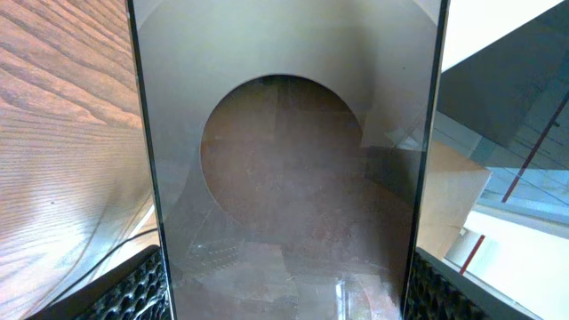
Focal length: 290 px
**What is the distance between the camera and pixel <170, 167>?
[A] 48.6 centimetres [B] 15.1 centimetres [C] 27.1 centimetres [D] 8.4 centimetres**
D

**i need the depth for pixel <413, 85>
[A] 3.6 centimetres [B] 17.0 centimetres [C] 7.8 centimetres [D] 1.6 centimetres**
C

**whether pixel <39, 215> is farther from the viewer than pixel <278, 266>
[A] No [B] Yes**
B

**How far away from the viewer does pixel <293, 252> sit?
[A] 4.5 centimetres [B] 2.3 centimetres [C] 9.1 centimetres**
C

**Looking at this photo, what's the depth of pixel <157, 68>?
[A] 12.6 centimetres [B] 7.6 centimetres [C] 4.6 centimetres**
B

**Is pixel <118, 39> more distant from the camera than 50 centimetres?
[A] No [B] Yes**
A

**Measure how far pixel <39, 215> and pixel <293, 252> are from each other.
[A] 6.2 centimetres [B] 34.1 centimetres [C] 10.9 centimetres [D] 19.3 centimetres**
B

